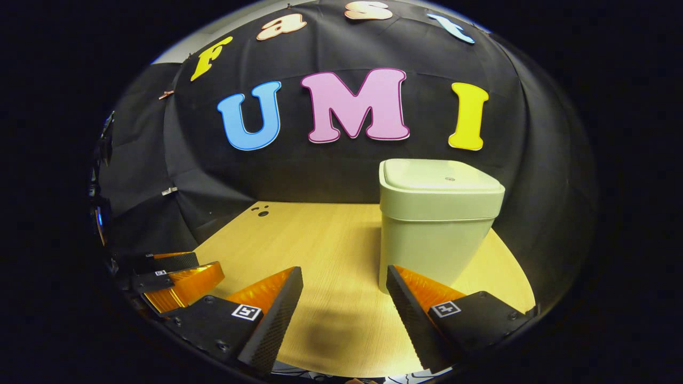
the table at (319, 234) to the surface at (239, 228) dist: 15.2 inches.
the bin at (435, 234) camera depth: 8.5 inches.
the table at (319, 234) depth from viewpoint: 23.4 inches.
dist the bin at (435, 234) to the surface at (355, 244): 13.3 inches.
